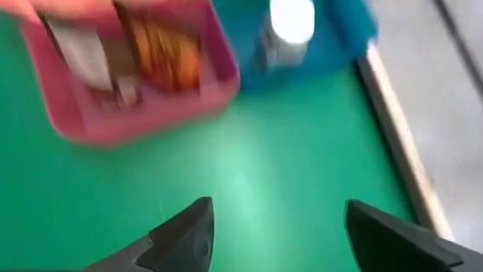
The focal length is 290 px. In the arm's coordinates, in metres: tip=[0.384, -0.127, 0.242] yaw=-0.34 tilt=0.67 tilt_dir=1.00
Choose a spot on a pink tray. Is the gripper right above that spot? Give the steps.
Pink tray: at (109, 132)
Spot straight below the gripper: (230, 235)
Offset right in the picture ≈ -0.130 m
Offset up in the picture ≈ 0.097 m
Picture right, in the arm's axes = (cos(yaw), sin(yaw)) = (cos(-0.34), sin(-0.34)) = (0.943, -0.333)
Picture up, in the arm's axes = (-sin(yaw), cos(yaw)) = (0.333, 0.943)
Move = offset right × picture right + offset up × picture up = -0.130 × (0.943, -0.333) + 0.097 × (0.333, 0.943) = (-0.090, 0.135) m
Target = tip + move = (0.384, -0.127) + (-0.090, 0.135) = (0.294, 0.008) m
Length of the move = √((-0.090)² + 0.135²) = 0.162 m
Lined up (within 0.02 m)? 0.162 ≥ 0.02, so no
